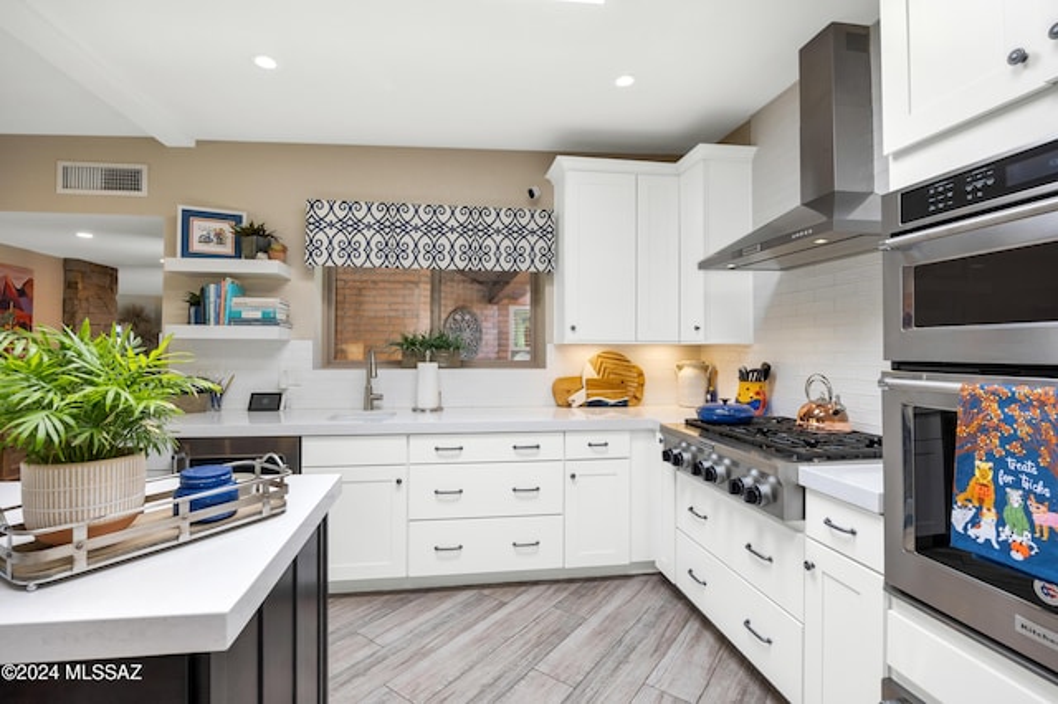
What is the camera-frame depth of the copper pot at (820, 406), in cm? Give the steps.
Edges: (821, 373), (821, 431)
Physical span across the view ≈ 25.0 cm
Span in the image = 431 - 373 = 58 px
Focal length ≈ 530 px
Depth = focal length · physical span / span in the image = 530 · 25.0 / 58 = 228.4 cm
